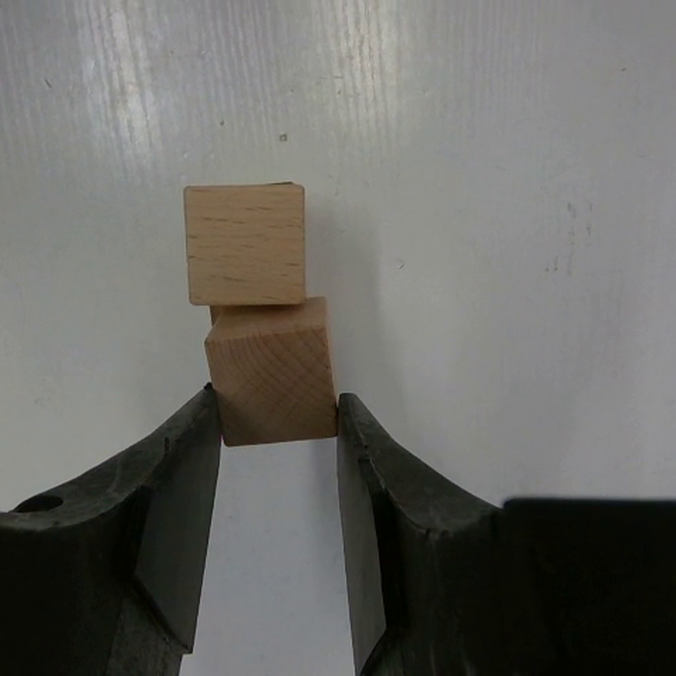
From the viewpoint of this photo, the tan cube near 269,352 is 5.3 in away.
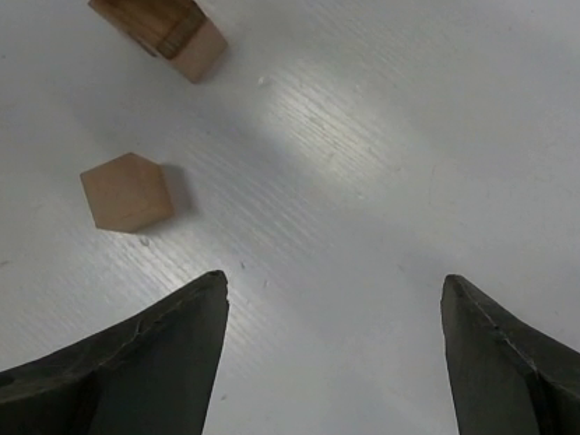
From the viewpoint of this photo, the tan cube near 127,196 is 10.6 in away.
